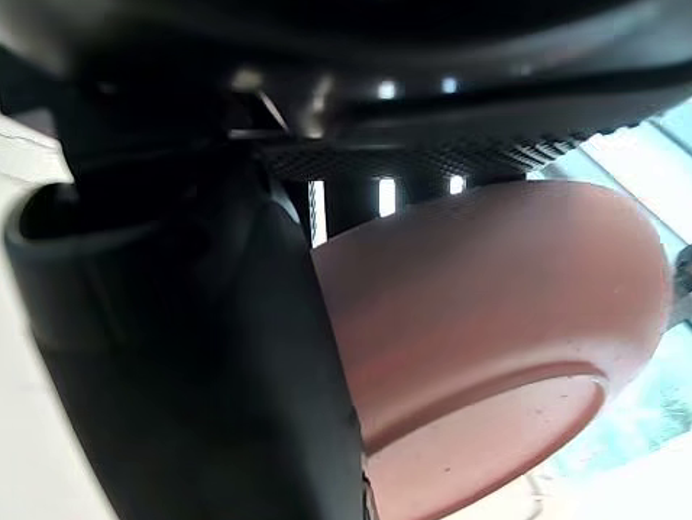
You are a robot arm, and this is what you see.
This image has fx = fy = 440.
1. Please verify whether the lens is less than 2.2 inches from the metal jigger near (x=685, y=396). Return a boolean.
I don't see a metal jigger.
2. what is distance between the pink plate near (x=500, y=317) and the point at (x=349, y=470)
Approx. 1.7 inches
